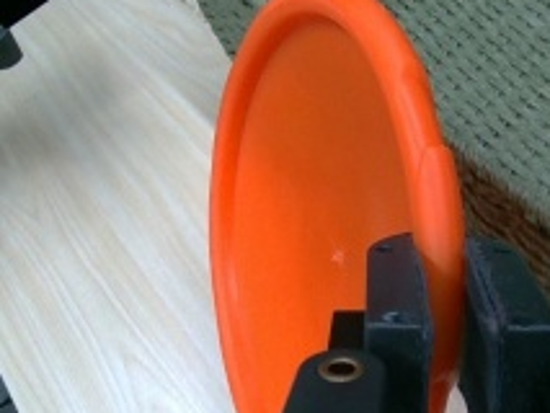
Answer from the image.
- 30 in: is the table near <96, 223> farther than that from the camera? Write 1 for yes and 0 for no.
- 0
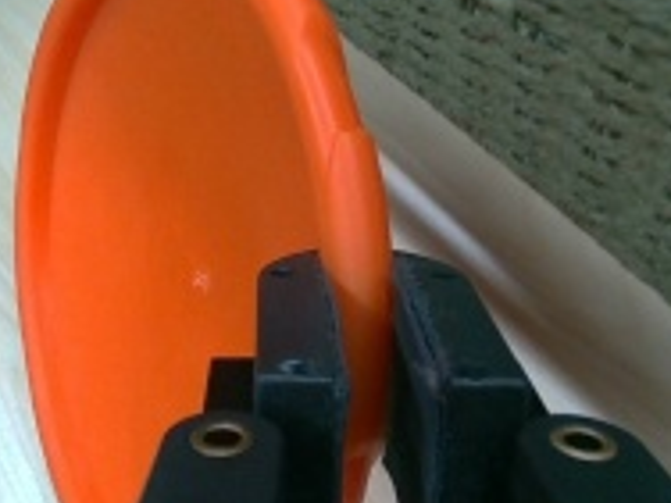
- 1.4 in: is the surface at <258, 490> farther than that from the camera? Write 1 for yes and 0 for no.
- 1
